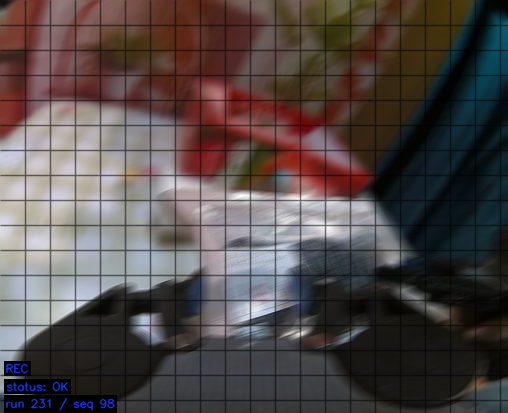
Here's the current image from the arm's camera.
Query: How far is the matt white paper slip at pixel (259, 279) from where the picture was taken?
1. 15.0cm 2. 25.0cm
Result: 1
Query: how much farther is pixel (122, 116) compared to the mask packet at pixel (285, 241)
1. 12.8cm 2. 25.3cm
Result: 2
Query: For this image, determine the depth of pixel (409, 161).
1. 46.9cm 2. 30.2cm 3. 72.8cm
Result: 3
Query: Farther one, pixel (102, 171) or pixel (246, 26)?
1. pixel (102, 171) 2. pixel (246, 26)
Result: 2
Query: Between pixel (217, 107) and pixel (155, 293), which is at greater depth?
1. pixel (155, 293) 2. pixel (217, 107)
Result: 2
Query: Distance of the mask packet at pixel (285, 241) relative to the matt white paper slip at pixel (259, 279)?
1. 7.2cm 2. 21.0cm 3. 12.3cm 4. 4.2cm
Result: 4
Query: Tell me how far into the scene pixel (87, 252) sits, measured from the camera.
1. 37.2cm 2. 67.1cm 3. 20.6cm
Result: 3
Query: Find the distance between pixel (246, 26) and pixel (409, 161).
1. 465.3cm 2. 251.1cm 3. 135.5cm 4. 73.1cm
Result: 4
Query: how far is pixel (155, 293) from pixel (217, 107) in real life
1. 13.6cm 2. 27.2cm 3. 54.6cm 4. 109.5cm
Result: 2
